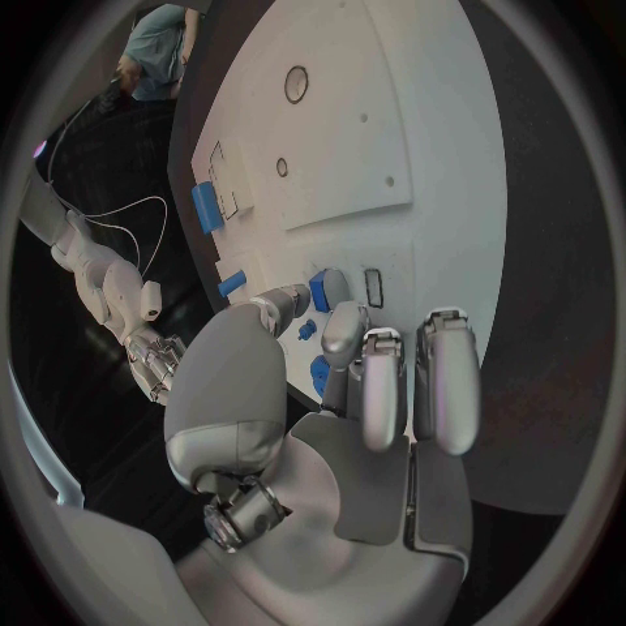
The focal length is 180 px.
### what depth is the point at [299, 215] at
(Unit: centimetres)
12.9 centimeters

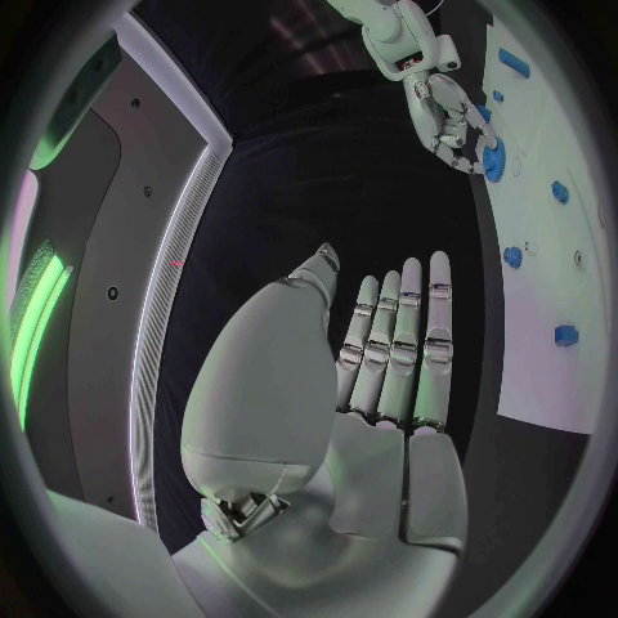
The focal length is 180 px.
### what depth is the point at [460, 274] at
(Unit: centimetres)
47.6 centimeters

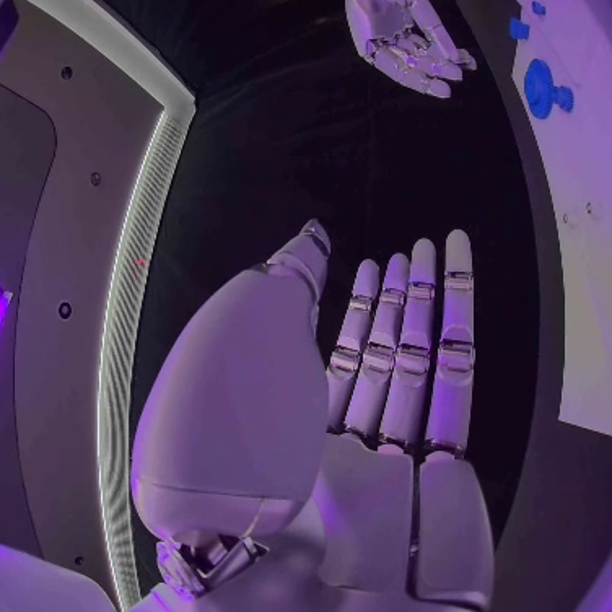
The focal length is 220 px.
### what depth is the point at [163, 114] at
(Unit: centimetres)
114.4 centimeters

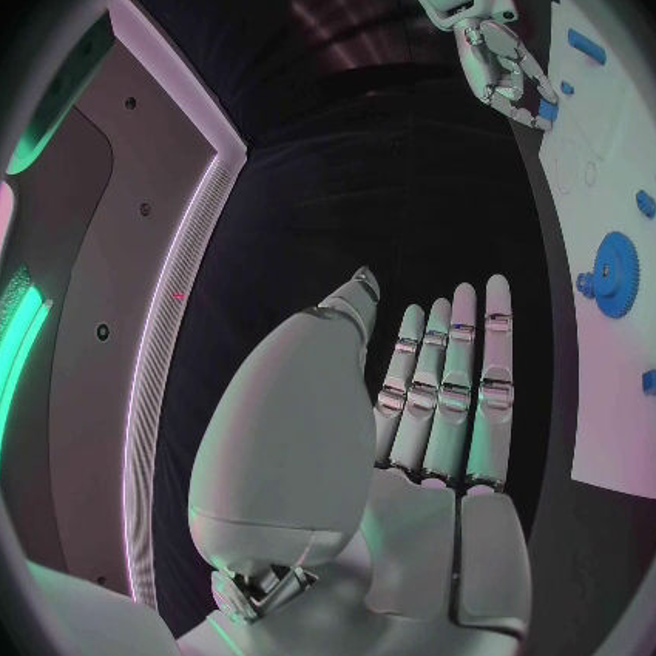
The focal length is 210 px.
### what depth is the point at [204, 283] at
(Unit: centimetres)
114.2 centimeters

